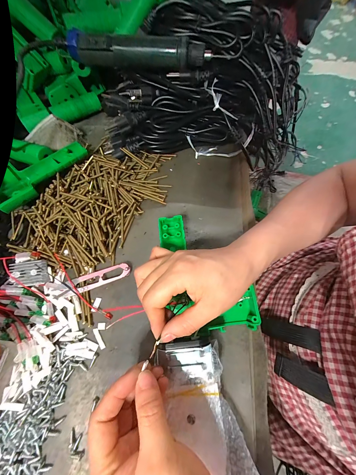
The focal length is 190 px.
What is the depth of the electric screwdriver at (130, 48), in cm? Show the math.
Edges: (66, 45), (211, 56)
Actual span across the view ≈ 24.1 cm
Span in the image = √((211 - 66)² + (56 - 45)²) = 145 px
Distance = focal length × actual span / span in the image = 190 × 24.1 / 145 = 31.6 cm
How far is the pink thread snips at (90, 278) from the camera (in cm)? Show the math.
Edges: (57, 296), (130, 271)
Actual span across the view ≈ 10.5 cm
Span in the image = √((130 - 57)² + (296 - 271)²) = 77 px
Distance = focal length × actual span / span in the image = 190 × 10.5 / 77 = 25.9 cm
